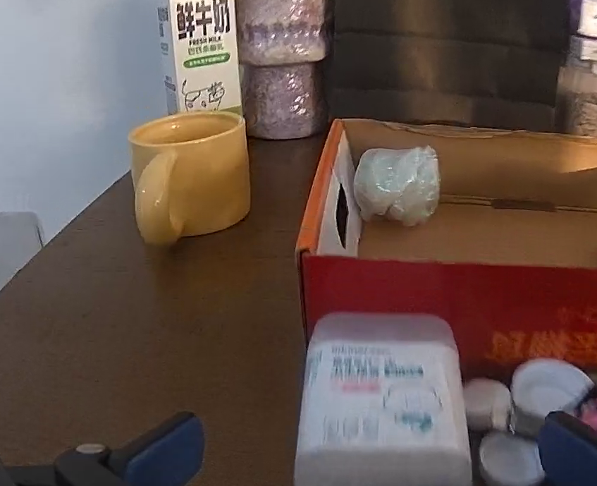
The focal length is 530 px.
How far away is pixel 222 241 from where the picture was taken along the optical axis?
392 mm

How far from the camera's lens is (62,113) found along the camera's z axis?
771 millimetres

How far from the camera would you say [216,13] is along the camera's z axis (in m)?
0.51

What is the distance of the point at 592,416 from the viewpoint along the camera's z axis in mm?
179

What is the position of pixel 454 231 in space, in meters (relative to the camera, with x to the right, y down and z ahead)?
(0.119, -0.010, 0.390)

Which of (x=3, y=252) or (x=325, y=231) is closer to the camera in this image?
(x=325, y=231)

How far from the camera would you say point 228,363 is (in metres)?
0.27

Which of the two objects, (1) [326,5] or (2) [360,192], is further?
(1) [326,5]

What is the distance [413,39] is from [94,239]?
1.250 ft

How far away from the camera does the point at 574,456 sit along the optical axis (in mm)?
103

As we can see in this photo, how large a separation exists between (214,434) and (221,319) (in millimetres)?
88

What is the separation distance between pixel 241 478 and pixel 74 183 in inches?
29.17

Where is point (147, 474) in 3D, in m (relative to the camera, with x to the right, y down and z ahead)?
(-0.033, 0.048, 0.101)

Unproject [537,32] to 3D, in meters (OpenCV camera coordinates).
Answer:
(0.247, -0.233, 0.492)

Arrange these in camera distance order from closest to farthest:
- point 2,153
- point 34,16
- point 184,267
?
point 184,267
point 34,16
point 2,153

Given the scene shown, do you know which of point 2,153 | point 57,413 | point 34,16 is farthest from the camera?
point 2,153

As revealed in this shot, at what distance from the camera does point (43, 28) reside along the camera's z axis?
71.1 centimetres

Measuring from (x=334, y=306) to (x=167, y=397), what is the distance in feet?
0.32

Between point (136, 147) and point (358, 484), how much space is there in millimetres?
298

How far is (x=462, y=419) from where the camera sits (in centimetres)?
17.8

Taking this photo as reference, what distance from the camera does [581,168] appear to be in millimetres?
400

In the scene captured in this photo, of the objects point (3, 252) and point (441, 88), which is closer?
point (441, 88)

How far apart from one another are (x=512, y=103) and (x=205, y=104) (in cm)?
33.5
